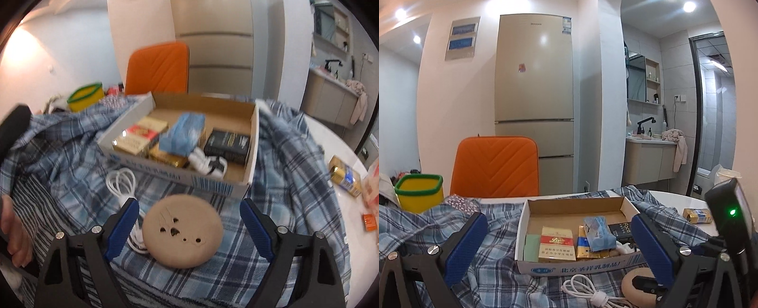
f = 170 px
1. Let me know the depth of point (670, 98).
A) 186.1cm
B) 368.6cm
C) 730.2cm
A
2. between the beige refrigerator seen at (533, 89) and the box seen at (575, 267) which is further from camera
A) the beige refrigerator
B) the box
A
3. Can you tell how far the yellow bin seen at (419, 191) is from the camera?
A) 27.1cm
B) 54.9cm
A
